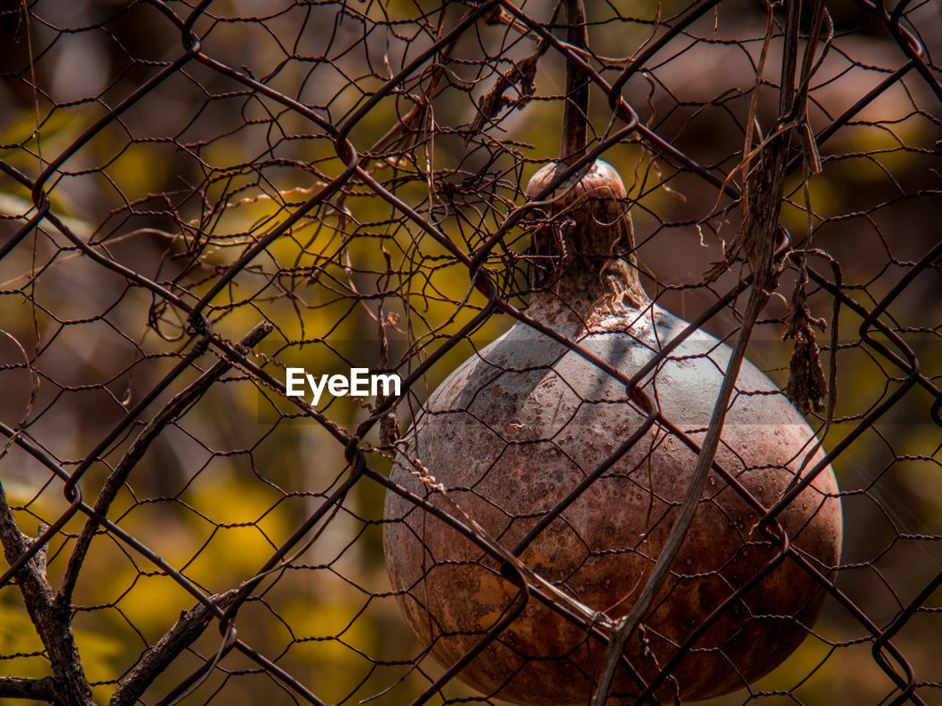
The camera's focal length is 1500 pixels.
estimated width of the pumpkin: 16 cm
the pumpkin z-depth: 55 cm
